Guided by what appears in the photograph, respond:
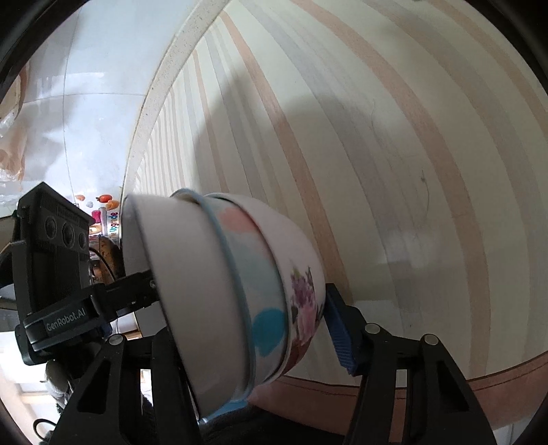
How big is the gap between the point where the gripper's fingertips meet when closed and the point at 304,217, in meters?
0.05

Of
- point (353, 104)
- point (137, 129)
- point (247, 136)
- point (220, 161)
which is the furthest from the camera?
point (137, 129)

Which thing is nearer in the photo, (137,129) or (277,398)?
(277,398)

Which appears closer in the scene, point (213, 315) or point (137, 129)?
point (213, 315)

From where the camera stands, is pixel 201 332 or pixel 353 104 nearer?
pixel 201 332

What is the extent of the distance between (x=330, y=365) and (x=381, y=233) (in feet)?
0.34

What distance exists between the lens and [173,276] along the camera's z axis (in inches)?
2.37

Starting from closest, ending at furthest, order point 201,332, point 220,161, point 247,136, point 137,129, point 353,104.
point 201,332 < point 353,104 < point 247,136 < point 220,161 < point 137,129

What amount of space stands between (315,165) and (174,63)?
13.40 inches

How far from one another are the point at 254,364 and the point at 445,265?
98mm

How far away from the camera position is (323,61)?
0.334 ft

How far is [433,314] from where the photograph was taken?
80mm

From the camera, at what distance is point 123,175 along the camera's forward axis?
50.6cm

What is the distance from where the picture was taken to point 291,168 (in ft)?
0.44

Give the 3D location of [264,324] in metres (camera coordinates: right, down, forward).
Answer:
(-0.003, 0.034, 0.074)

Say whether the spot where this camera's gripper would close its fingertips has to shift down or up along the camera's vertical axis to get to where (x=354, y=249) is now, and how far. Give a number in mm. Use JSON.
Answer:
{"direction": "up", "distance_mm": 28}

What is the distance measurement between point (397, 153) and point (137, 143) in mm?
531

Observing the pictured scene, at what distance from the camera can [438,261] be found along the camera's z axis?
0.08m

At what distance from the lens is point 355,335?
76 mm

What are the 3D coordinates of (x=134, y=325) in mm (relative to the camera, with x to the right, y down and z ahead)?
(-930, 619, 1089)

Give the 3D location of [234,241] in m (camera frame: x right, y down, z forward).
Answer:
(-0.015, 0.003, 0.079)

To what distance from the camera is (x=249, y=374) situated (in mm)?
73

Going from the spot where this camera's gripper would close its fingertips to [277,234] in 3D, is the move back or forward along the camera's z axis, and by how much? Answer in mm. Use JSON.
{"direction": "back", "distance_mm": 35}

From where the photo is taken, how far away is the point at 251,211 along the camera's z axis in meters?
0.10

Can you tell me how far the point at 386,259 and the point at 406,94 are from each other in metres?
0.09

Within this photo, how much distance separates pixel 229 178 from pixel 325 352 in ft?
0.53

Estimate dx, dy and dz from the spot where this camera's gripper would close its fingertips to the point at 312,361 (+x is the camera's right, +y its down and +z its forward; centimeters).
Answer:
(3.0, 6.4, 1.2)
